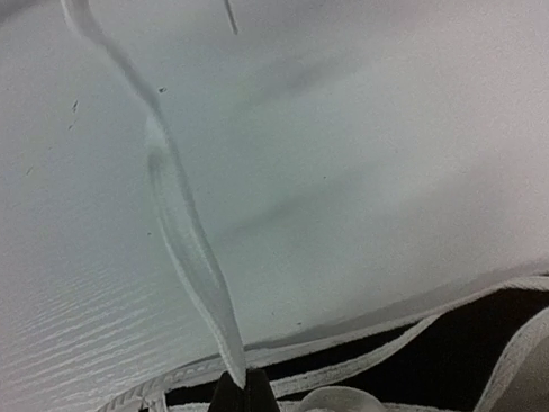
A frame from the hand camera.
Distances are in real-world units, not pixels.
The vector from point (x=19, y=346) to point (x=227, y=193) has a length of 14cm.
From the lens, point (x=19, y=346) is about 16cm away.
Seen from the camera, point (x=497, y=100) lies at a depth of 21cm.
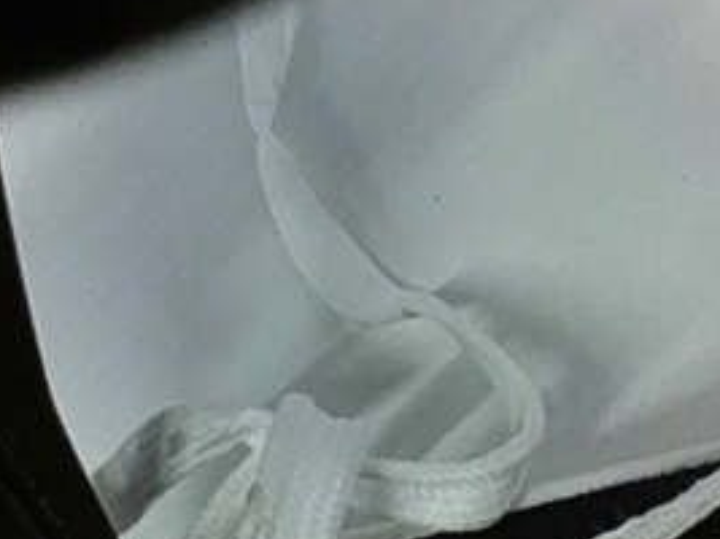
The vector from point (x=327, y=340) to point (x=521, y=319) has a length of 3cm.
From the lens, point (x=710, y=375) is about 14cm away.
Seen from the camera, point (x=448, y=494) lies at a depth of 10cm.
